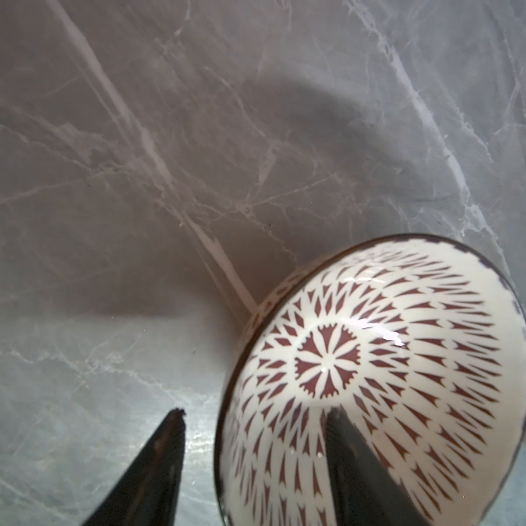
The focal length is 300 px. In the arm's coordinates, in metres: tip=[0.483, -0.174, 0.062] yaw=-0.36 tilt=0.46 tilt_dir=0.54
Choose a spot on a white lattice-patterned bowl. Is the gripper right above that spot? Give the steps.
White lattice-patterned bowl: pixel (392, 364)
Where the gripper would land: (245, 397)
Gap right in the picture ≈ 0.072 m
Gap up in the picture ≈ -0.001 m
Picture right, in the arm's axes = (cos(yaw), sin(yaw)) = (cos(-0.36), sin(-0.36)) = (0.936, -0.352)
Picture up, in the arm's axes = (-sin(yaw), cos(yaw)) = (0.352, 0.936)
Move = gap right × picture right + gap up × picture up = 0.072 × (0.936, -0.352) + (-0.001) × (0.352, 0.936) = (0.067, -0.026) m
Goal = tip + move = (0.483, -0.174) + (0.067, -0.026) = (0.550, -0.200) m
Distance to move = √(0.067² + (-0.026)²) = 0.072 m
Lined up (within 0.02 m)? 0.072 ≥ 0.02, so no
